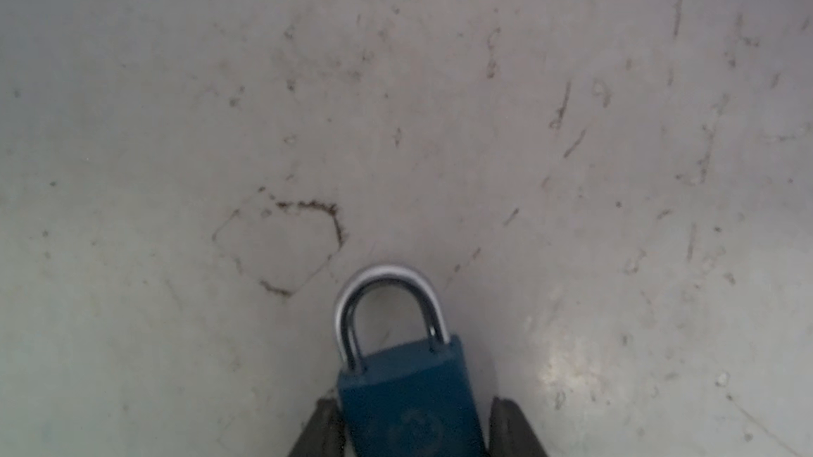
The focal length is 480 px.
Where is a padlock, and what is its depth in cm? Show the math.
Position in the image: (407, 405)
Edge pixels: (338, 396), (465, 365)
Size in pixels = √((465 − 338)² + (396 − 365)²) = 131 px
Real size ≈ 2.4 cm
Distance from the camera = focal length × real size ÷ size in pixels = 480 × 2.4 ÷ 131 = 8.8 cm
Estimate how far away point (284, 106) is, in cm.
9.0
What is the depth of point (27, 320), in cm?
9.4
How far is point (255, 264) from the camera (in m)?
0.09
